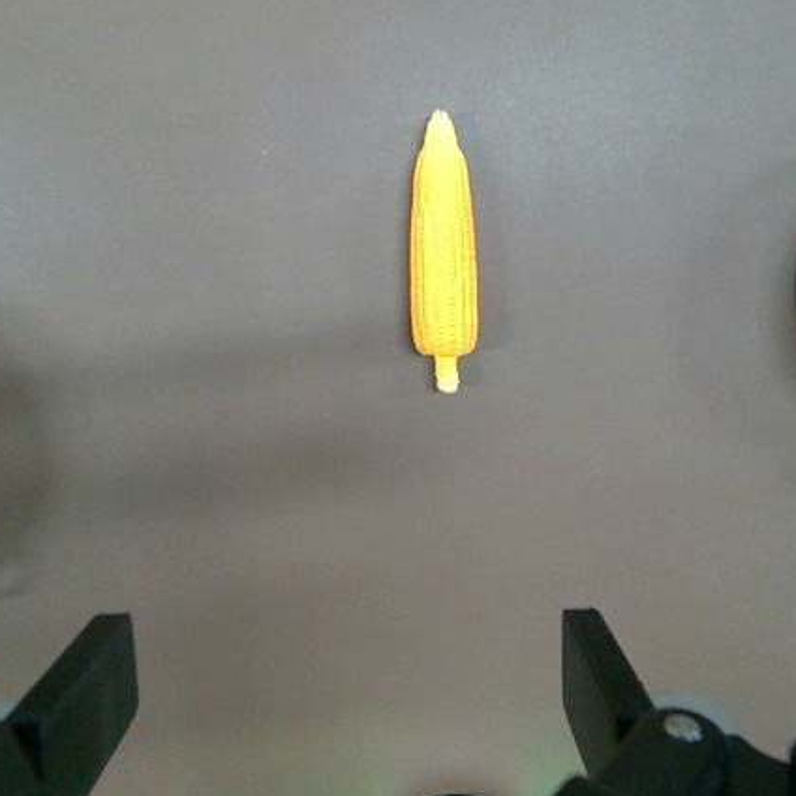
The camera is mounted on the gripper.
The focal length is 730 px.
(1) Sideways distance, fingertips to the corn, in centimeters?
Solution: 4.5 to the right
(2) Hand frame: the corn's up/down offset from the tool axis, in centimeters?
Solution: 12.4 up
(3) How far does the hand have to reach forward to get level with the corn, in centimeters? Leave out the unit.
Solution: 37.6
